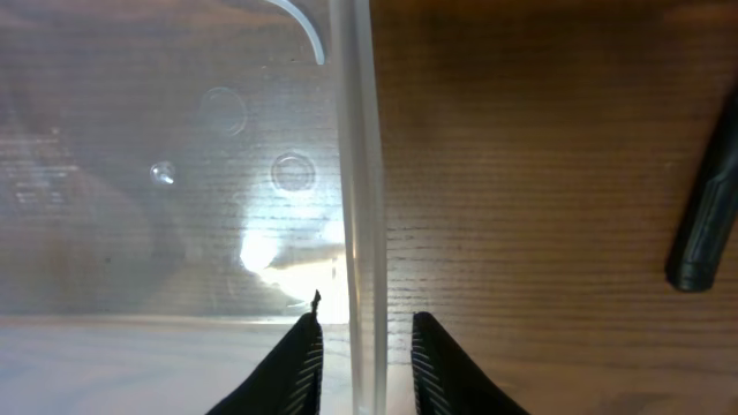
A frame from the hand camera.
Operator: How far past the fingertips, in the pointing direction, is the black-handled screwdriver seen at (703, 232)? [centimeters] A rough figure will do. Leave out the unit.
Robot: 7
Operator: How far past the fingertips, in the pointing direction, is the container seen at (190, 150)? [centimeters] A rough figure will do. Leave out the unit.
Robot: 9
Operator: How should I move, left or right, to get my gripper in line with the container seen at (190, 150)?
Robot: left
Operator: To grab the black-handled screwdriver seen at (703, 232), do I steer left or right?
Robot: right
